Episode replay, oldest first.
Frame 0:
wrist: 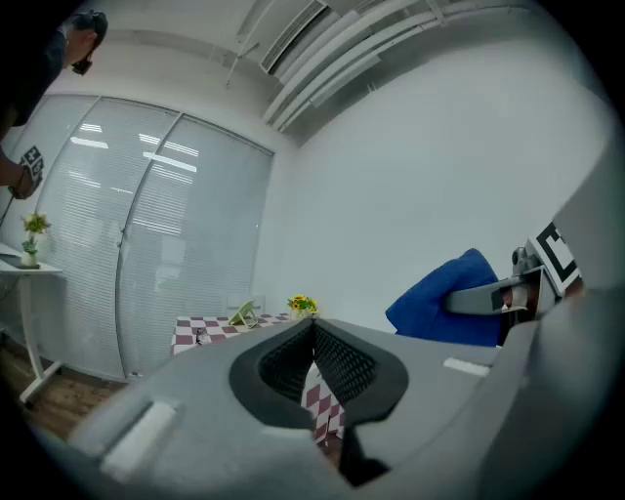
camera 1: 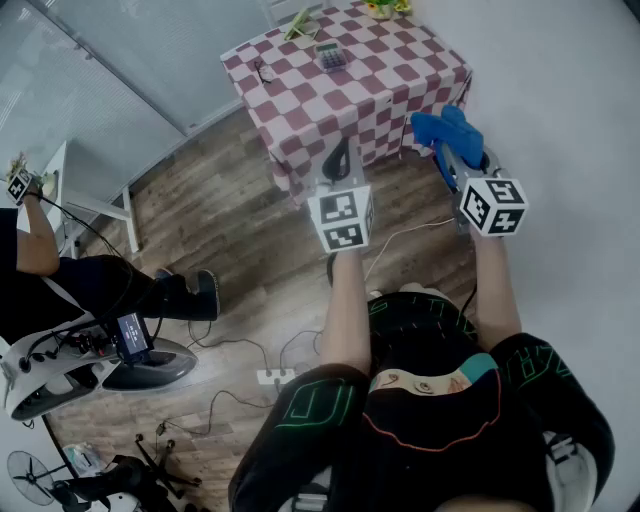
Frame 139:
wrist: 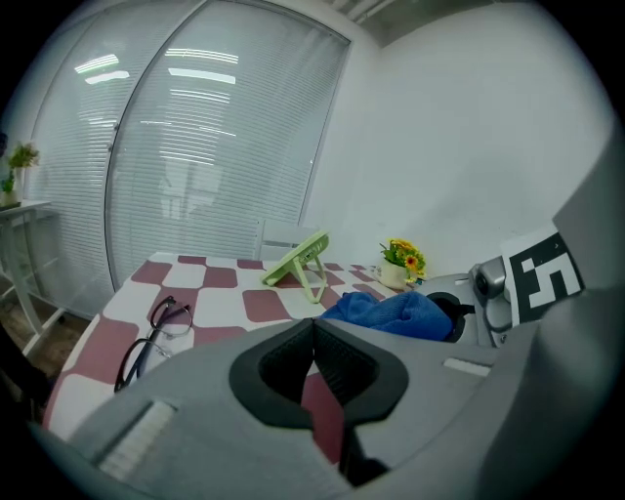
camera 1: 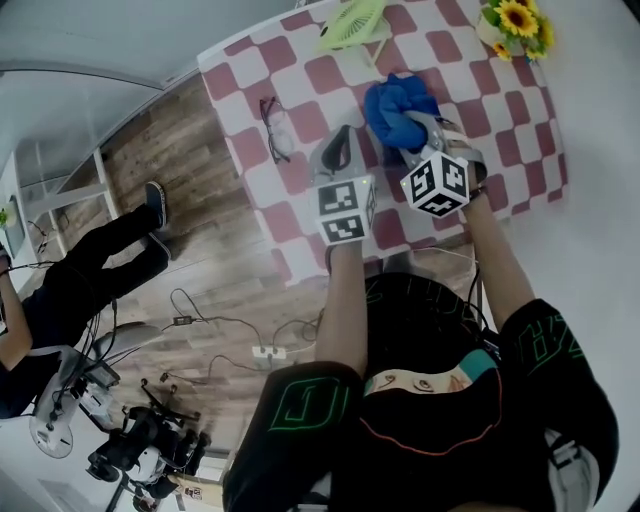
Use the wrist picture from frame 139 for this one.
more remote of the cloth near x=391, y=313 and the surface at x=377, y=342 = the cloth near x=391, y=313
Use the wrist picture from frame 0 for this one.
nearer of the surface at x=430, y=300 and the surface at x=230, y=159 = the surface at x=430, y=300
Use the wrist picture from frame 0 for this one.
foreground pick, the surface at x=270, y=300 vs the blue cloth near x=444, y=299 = the blue cloth near x=444, y=299
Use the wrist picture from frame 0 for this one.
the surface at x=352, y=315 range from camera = 30.0 inches
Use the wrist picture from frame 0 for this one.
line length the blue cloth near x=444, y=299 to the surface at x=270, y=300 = 52.6 inches
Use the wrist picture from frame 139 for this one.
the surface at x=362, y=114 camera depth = 29.2 inches
